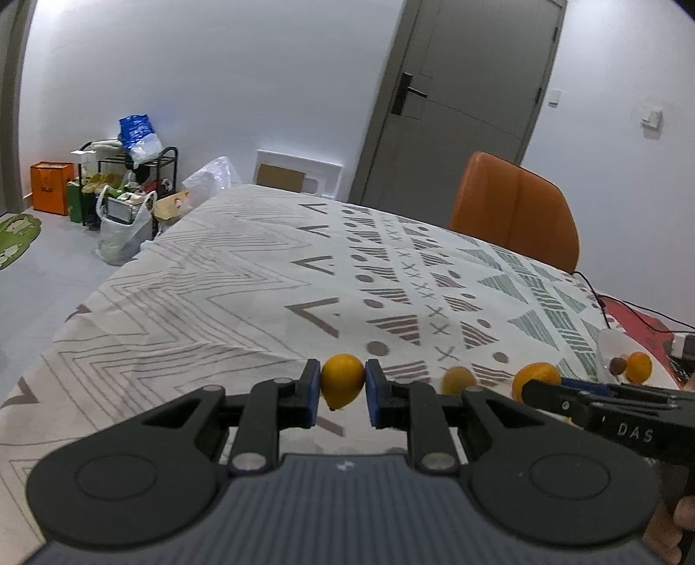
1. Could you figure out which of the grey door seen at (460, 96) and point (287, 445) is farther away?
the grey door seen at (460, 96)
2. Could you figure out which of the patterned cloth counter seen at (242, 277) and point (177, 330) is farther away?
the patterned cloth counter seen at (242, 277)
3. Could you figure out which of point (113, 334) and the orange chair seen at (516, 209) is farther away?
the orange chair seen at (516, 209)
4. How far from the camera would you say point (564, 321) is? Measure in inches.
14.8 in
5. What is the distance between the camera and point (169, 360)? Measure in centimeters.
18.3 cm
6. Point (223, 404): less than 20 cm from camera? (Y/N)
Y
